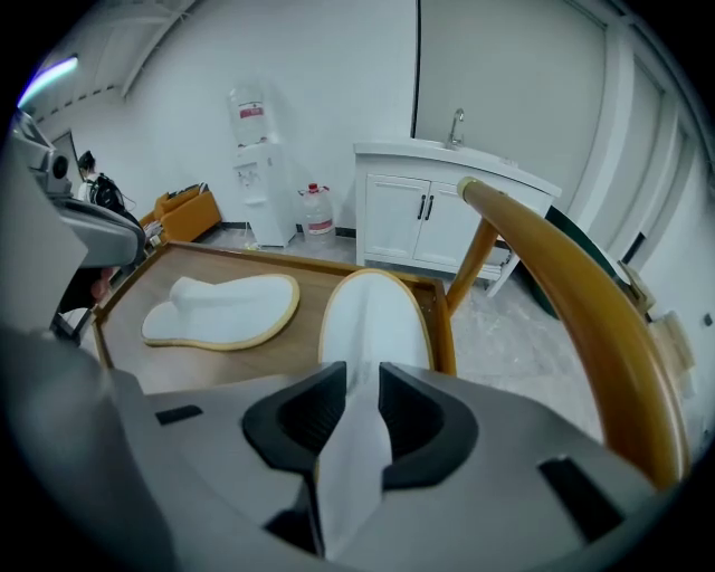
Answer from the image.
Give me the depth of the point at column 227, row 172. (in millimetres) 1227
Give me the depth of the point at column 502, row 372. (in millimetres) 682
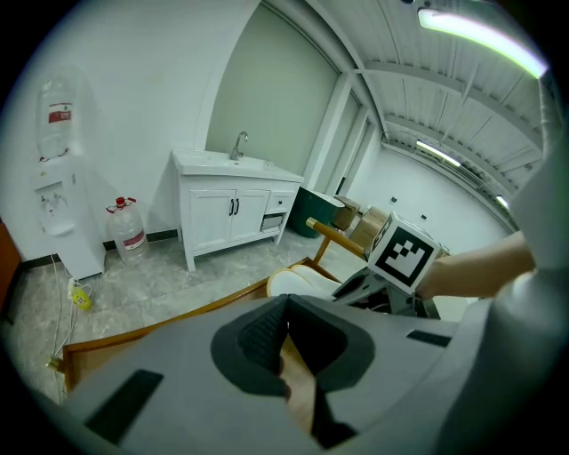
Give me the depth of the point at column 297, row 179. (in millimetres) 1164
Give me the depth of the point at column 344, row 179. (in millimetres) 3290
